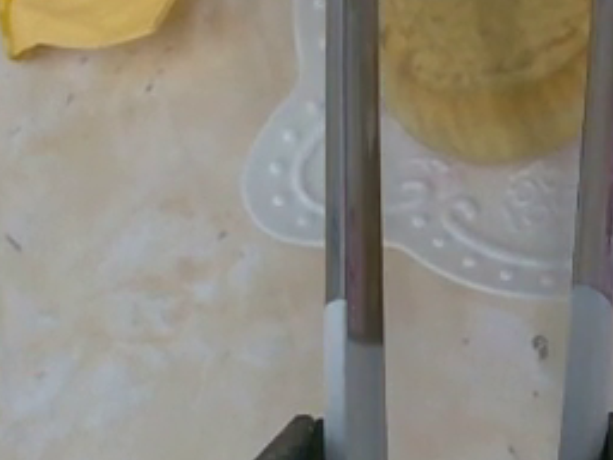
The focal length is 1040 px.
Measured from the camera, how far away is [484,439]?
246mm

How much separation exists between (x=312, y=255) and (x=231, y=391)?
0.04 metres

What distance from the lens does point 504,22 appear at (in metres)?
0.22

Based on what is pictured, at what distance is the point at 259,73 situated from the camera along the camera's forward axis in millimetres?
292

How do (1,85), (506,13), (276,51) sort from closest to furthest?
(506,13) < (276,51) < (1,85)

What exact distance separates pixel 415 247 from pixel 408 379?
3.7 centimetres

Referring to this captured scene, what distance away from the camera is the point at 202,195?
0.958 ft

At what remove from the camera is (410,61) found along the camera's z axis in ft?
0.75

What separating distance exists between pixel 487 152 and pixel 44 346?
0.14 m

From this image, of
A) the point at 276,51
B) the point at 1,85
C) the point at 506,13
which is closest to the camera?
the point at 506,13

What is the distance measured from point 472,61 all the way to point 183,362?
0.381 ft

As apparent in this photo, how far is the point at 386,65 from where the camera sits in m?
0.23

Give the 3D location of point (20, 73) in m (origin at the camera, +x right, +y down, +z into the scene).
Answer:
(-0.081, -0.045, 0.326)

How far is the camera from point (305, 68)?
0.28 meters

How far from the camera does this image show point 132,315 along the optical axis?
29.4 centimetres

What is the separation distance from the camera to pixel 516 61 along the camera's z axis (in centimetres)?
21.9

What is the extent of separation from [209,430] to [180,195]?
6.5cm

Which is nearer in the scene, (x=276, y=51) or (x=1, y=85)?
(x=276, y=51)

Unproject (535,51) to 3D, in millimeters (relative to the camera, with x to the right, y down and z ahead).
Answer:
(49, -38, 218)

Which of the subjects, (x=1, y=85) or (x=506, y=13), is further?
(x=1, y=85)

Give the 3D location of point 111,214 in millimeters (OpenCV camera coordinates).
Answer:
(-52, -4, 303)

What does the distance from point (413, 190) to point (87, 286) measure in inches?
3.97
